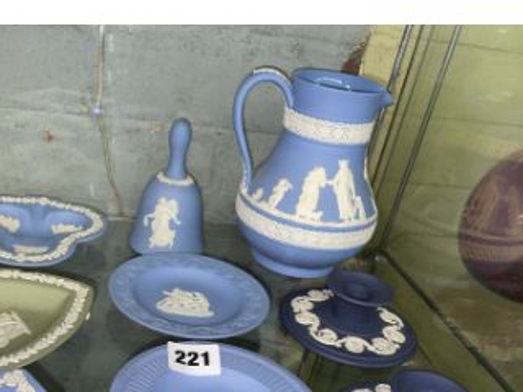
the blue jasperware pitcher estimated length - 12.8 cm.
